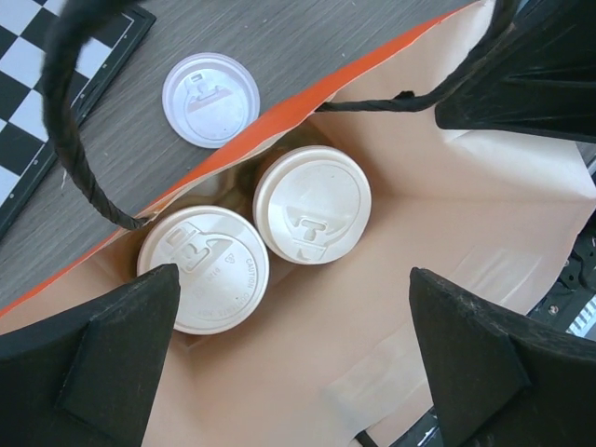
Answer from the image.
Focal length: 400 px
point (128, 26) minus point (466, 368) depth (metres):
0.283
point (119, 389) z distance from camera (metres):
0.100
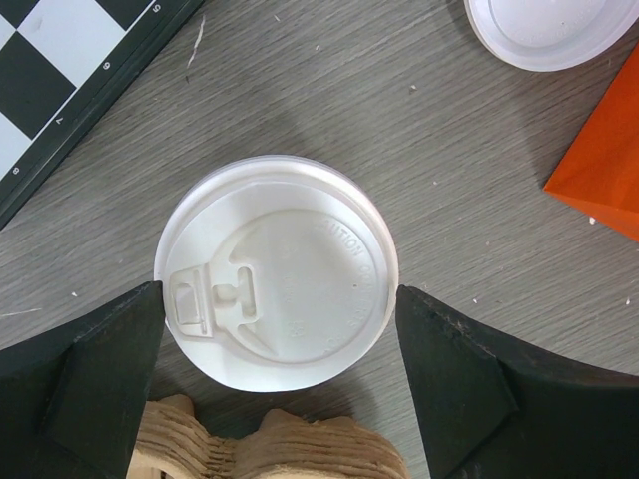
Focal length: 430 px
point (591, 48) z distance from camera (metres):
0.221
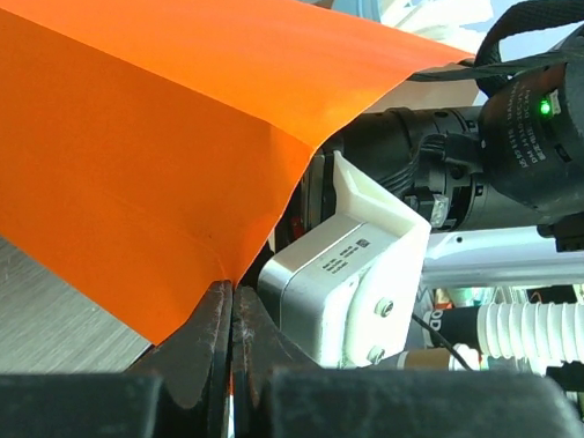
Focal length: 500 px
point (138, 348) z distance from camera (metres):
0.402
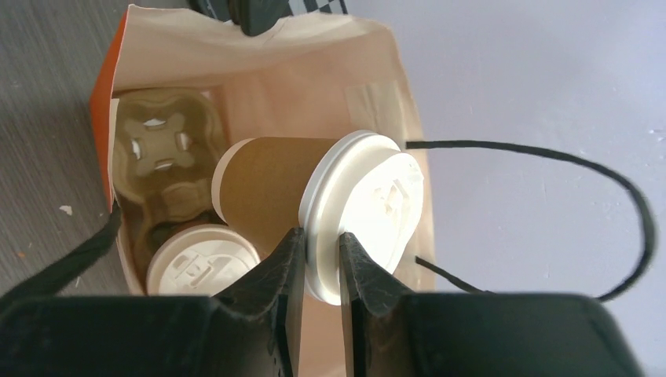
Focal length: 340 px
point (257, 16) z distance from camera (metres):
0.116
